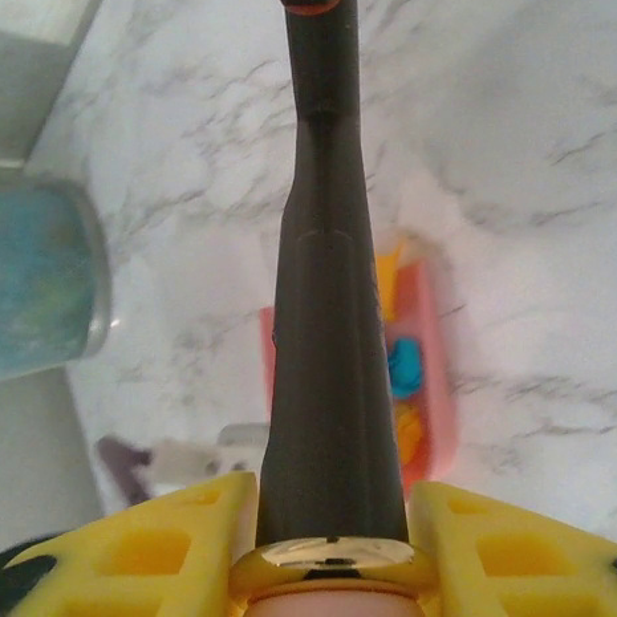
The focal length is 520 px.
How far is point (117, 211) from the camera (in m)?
0.525
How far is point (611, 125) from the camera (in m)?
0.214
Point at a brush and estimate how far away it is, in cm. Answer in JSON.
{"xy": [328, 312], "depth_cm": 9.6}
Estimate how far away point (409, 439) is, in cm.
28.7
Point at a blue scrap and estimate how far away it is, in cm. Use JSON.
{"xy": [405, 365], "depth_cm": 28.5}
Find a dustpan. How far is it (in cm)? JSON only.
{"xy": [434, 378], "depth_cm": 28.1}
